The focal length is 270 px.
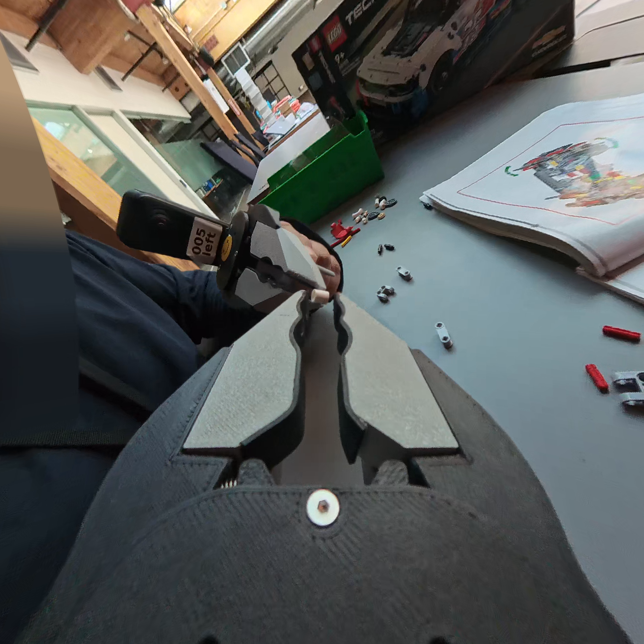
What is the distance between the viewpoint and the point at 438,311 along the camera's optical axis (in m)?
0.252

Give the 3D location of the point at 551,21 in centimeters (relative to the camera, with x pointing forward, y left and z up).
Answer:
(44.9, -38.2, 50.0)

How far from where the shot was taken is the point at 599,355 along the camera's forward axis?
0.162 m

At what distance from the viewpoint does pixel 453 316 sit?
0.239m

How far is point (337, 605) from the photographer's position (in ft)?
0.129

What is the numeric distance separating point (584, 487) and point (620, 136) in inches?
12.34

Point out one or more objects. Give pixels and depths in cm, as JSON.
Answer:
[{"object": "green bin", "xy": [327, 177], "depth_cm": 53.6}, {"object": "open booklet", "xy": [557, 181], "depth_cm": 25.6}, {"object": "large box", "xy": [435, 52], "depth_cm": 52.3}]

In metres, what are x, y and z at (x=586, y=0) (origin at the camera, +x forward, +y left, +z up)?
(2.032, -1.989, 2.417)

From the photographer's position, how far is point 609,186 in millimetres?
217

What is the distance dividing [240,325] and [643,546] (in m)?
0.452

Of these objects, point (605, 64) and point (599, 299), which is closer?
point (599, 299)

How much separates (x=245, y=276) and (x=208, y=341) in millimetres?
341

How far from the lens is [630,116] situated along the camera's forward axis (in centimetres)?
25.7

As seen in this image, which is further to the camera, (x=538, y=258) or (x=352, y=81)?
(x=352, y=81)

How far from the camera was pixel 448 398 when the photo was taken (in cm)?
7.7

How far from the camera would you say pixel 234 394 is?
7.7 cm

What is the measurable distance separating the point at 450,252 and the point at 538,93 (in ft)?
1.133

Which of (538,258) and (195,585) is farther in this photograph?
(538,258)
